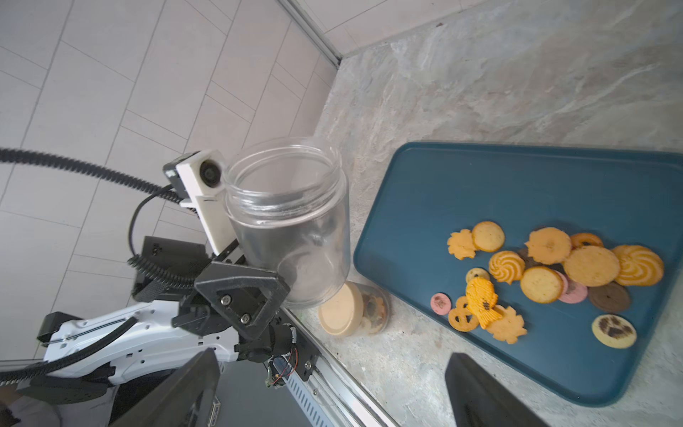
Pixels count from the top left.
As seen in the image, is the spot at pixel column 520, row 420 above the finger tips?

no

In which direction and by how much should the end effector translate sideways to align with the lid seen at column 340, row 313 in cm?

right 1.3 cm

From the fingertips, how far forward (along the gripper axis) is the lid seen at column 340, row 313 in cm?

22.1 cm

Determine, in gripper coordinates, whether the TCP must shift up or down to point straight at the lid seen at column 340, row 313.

down

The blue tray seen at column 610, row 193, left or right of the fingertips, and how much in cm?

right 33.0 cm

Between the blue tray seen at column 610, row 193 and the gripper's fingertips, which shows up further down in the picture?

the gripper's fingertips

